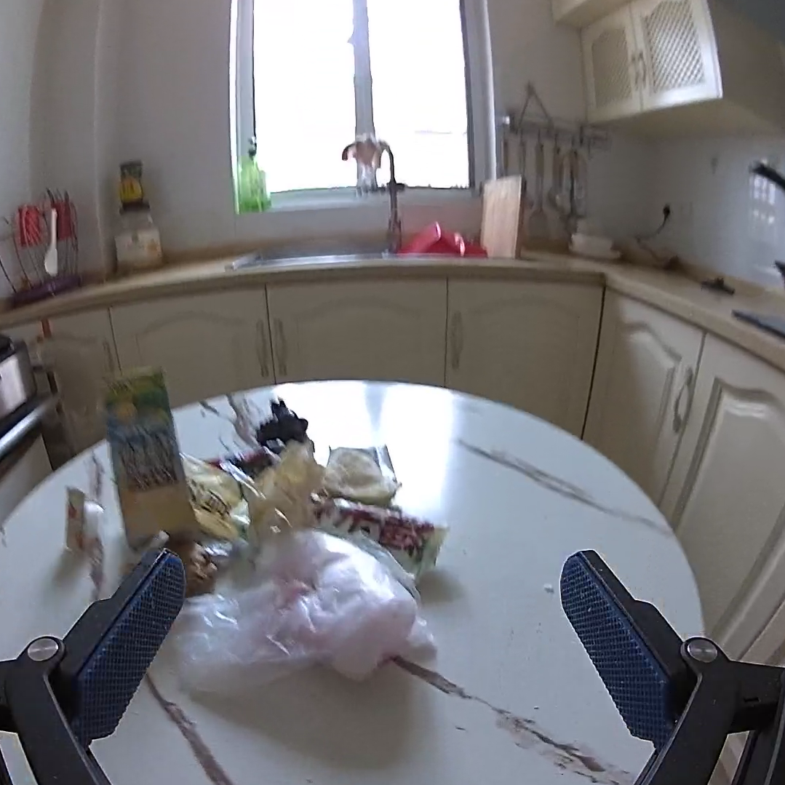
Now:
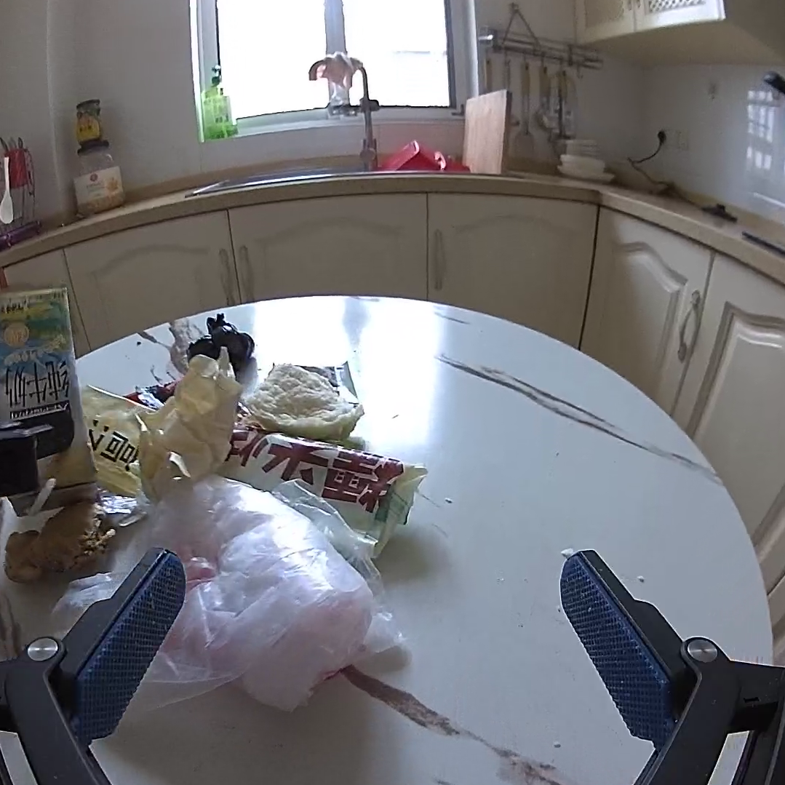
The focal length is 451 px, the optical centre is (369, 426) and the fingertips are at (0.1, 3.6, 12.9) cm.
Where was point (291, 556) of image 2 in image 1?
[367, 578]
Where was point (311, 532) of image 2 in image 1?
[377, 564]
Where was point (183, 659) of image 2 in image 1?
[292, 645]
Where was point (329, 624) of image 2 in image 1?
[391, 621]
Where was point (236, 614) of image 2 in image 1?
[332, 614]
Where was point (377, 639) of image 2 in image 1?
[416, 638]
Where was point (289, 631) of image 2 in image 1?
[368, 623]
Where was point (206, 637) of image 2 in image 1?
[312, 630]
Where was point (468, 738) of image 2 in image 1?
[477, 701]
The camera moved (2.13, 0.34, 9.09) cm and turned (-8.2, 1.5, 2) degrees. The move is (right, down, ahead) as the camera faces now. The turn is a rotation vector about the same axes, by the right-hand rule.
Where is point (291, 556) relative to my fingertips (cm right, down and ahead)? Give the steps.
Same point in image 1: (367, 578)
Lens distortion: small
Corrected for the turn = (367, 578) rotated by (8.2, -1.5, -2) degrees = (359, 509)
Parallax in x = 359 - 291 = 68 px
Pixels from centre = 359 - 369 = -10 px
Depth = (focal length · move right - pixels from centre · move ahead) / parallax = (451 · 2.13 - (-10) · 9.09) / 68 = (960.63 - (-90.9)) / 68 = 1051.53 / 68 = 15.5 cm
Right of the camera ≈ -2.8 cm
Down from the camera ≈ 4.6 cm
From the fingertips = (right, down, depth) - fingertips = (-2.8, 4.6, 15.5) - (0.1, 3.6, 12.9) = (-2.9, 1.0, 2.6) cm
Would the fingertips close on that exact spot? no
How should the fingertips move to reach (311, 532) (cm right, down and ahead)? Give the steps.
Same point in image 1: (377, 564)
Lens distortion: small
Corrected for the turn = (377, 564) rotated by (8.2, -1.5, -2) degrees = (369, 496)
Parallax in x = 369 - 311 = 58 px
Pixels from centre = 369 - 369 = 0 px
Depth = (focal length · move right - pixels from centre · move ahead) / parallax = (451 · 2.13 - 0 · 9.09) / 58 = (960.63 - 0) / 58 = 960.63 / 58 = 16.6 cm
Right of the camera = (x - centre x) · depth / focal length = (311 - 369) · 16.6 / 451 = -2.1 cm
Down from the camera = (y - centre y) · depth / focal length = (532 - 426) · 16.6 / 451 = 3.9 cm
From the fingertips = (right, down, depth) - fingertips = (-2.1, 3.9, 16.6) - (0.1, 3.6, 12.9) = (-2.2, 0.3, 3.7) cm
Would the fingertips close on that exact spot? no
